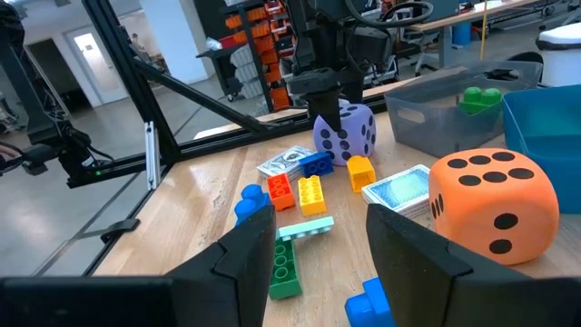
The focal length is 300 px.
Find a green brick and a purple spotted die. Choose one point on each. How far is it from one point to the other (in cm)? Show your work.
Green brick: pixel (285, 281), depth ≈ 28.1 cm
Purple spotted die: pixel (348, 143), depth ≈ 44.9 cm
Difference in the image plane ≈ 17.0 cm
Depth difference = 44.9 - 28.1 = 16.8 cm
Straight-line distance = sqrt(difference in the image plane^2 + depth difference^2) = sqrt(17.0^2 + 16.8^2) = 23.9 cm
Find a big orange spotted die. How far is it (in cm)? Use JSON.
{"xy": [493, 196], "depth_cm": 22.8}
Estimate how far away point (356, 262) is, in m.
0.303
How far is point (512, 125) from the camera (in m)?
0.345
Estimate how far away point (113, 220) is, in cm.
229.1
